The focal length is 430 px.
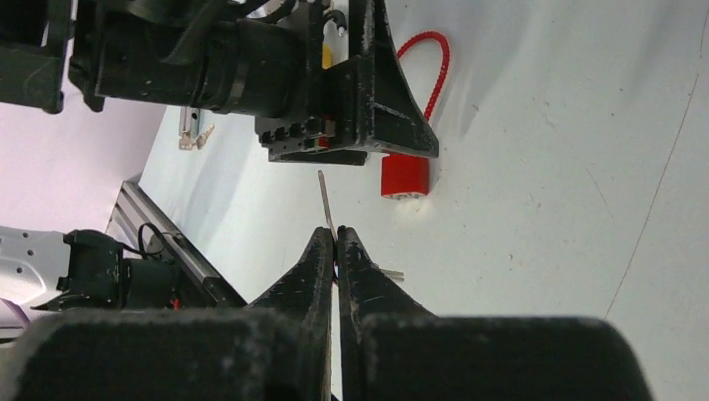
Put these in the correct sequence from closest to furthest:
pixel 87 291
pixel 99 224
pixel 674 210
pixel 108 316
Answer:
pixel 108 316
pixel 674 210
pixel 87 291
pixel 99 224

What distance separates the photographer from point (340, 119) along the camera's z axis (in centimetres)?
24.5

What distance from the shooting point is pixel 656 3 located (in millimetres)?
240

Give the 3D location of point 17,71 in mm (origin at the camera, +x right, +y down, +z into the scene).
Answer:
(-142, -54, 172)

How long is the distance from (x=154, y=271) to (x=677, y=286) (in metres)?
0.488

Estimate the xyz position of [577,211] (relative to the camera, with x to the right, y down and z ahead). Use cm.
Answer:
(12.6, 0.6, 24.7)

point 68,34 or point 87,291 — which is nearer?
point 68,34

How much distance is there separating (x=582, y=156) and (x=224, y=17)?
0.214m

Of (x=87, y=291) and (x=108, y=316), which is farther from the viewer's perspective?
(x=87, y=291)

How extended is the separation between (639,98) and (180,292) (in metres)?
0.482

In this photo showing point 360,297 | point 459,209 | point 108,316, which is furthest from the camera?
point 459,209

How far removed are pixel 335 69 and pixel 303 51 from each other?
21mm

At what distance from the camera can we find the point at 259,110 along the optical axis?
24.9 centimetres

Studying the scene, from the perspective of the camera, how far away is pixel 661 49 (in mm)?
234

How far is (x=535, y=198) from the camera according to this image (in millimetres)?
265

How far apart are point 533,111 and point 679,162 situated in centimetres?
8.4

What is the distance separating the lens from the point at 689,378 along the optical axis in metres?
0.203

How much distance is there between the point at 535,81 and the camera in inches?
10.98

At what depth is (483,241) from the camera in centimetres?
28.2

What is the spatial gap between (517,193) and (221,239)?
341mm

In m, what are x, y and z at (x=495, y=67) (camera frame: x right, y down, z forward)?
(0.098, -0.093, 0.300)

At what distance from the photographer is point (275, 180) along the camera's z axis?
0.446m
